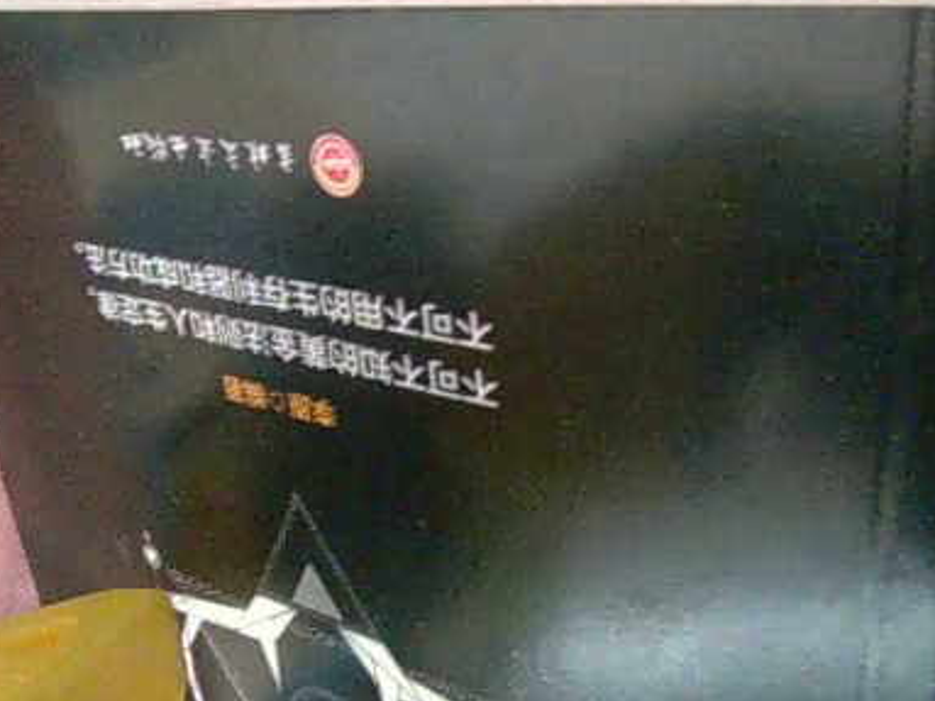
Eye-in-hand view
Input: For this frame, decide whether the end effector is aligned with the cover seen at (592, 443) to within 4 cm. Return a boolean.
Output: true
